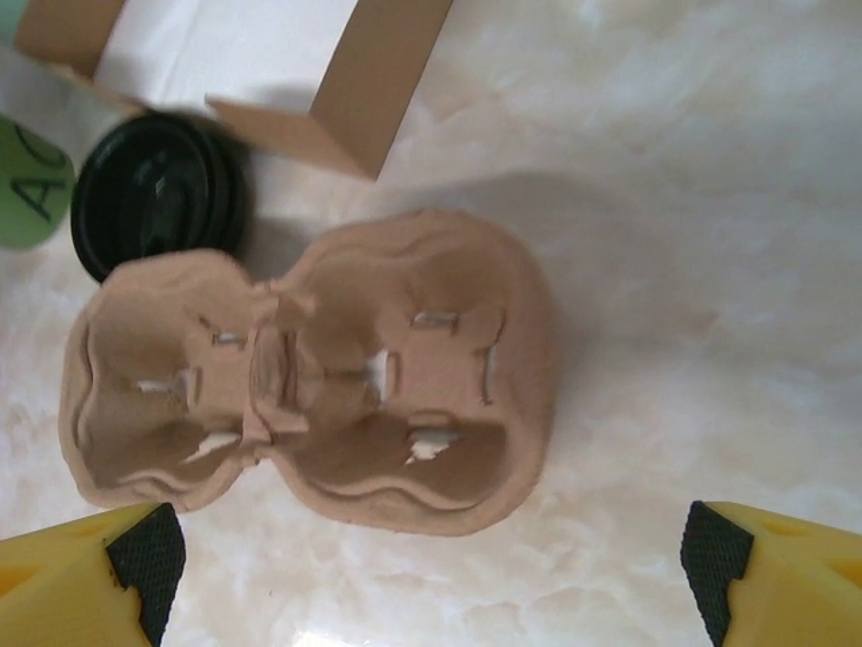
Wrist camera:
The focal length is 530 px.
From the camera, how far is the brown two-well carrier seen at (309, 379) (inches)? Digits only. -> 8.1
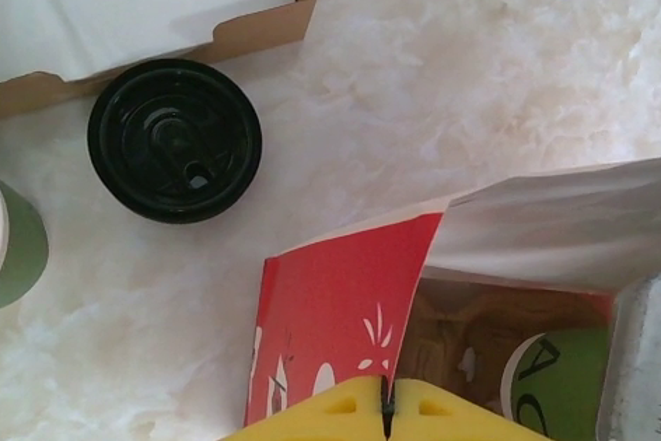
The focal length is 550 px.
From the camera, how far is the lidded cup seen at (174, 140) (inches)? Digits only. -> 12.3
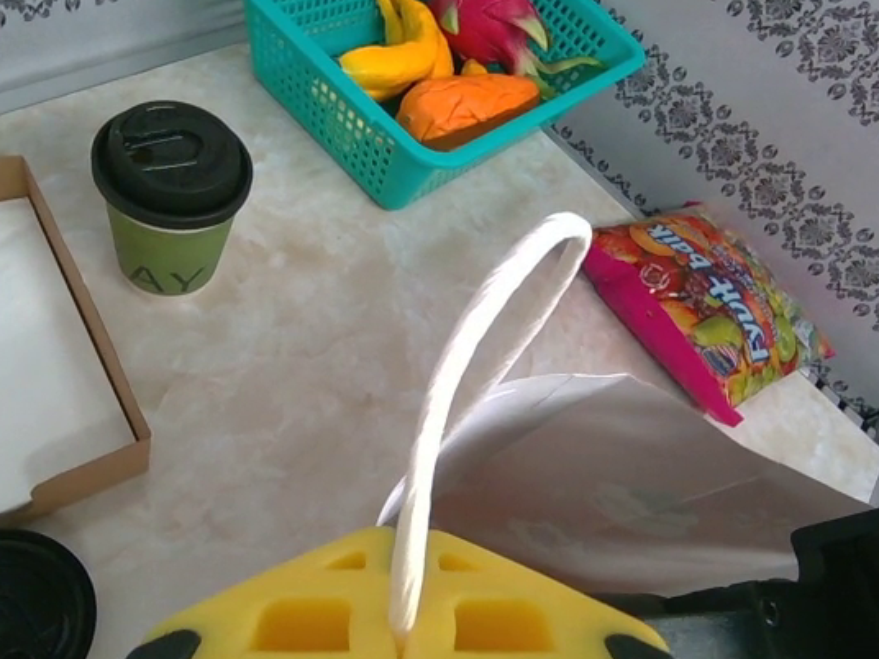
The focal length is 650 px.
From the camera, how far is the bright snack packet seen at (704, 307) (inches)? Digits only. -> 21.7
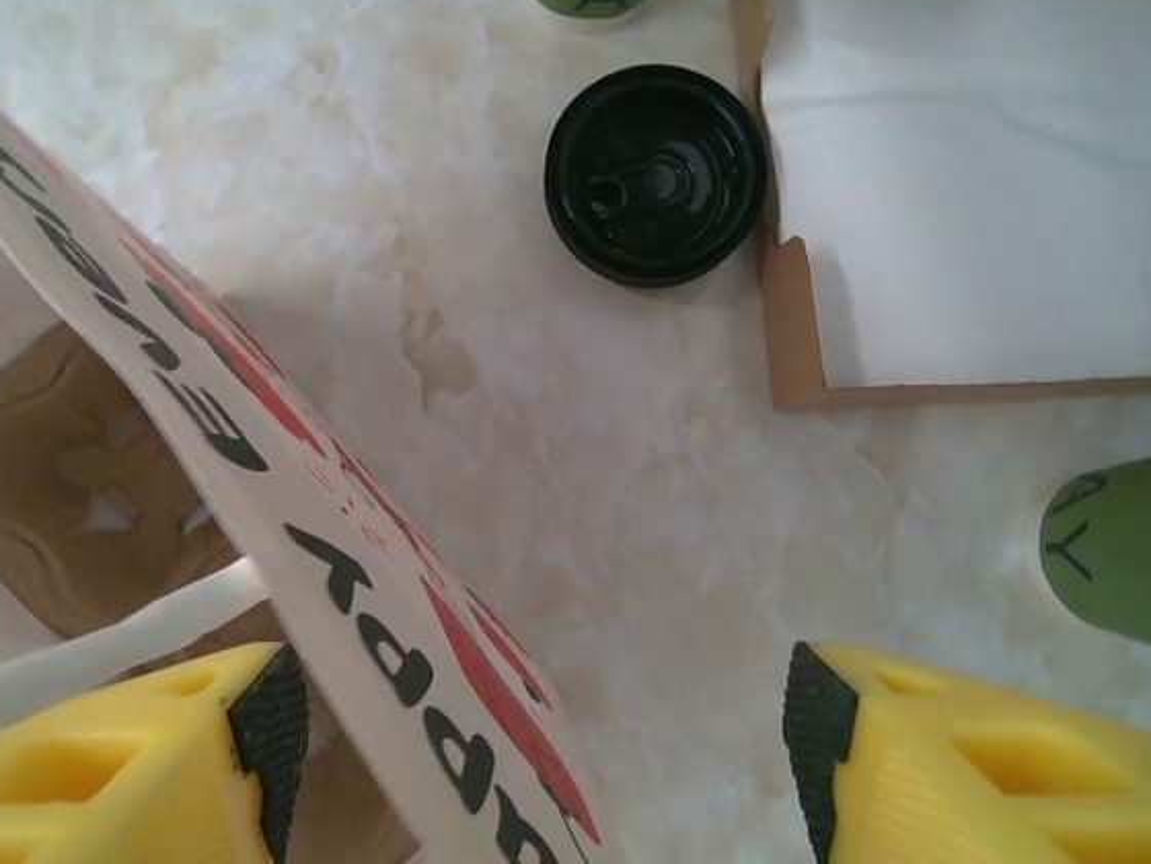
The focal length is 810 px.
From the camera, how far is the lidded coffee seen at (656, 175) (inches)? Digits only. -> 13.5
